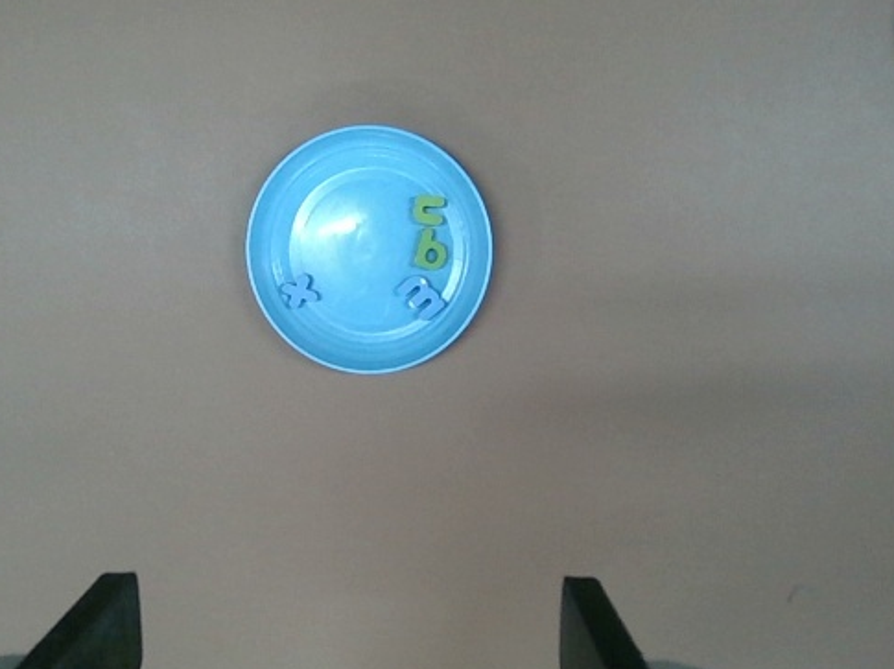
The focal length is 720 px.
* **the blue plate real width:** 0.198 m.
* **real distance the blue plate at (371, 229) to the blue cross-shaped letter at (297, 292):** 0.081 m.
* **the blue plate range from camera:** 0.593 m.
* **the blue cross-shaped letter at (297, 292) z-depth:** 0.599 m.
